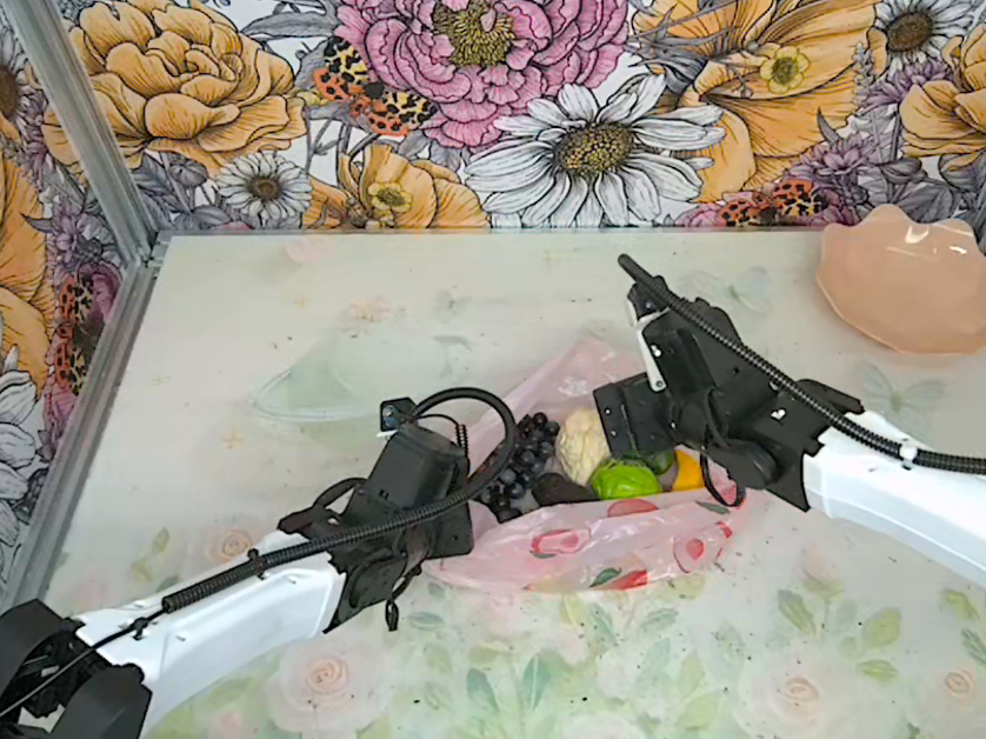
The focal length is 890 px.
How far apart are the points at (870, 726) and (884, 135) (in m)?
0.714
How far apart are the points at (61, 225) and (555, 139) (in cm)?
61.9
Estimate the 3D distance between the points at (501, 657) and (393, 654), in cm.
10.6
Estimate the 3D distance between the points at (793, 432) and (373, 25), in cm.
70.0
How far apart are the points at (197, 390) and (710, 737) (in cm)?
68.9
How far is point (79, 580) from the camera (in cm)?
92.4
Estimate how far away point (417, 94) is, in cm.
110.9
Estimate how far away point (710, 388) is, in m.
0.652
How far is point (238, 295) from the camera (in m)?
1.177
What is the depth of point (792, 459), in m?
0.596
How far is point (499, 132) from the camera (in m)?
1.154
